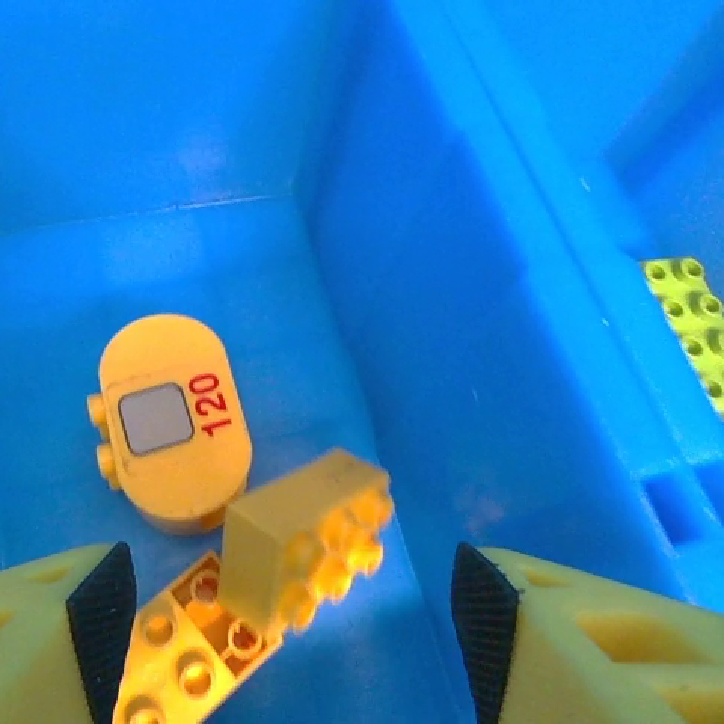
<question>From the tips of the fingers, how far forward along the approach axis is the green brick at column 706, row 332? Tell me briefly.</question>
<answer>That'd be 5.2 in.</answer>
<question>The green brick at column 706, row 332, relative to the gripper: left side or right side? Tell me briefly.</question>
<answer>That's right.</answer>
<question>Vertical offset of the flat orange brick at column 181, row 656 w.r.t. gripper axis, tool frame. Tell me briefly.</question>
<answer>Jog 2.6 in down.</answer>
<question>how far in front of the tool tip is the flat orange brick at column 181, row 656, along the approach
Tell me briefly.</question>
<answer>About 1.3 in.</answer>
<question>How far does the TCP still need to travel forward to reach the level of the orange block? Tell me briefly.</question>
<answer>1.2 in along the approach axis.</answer>
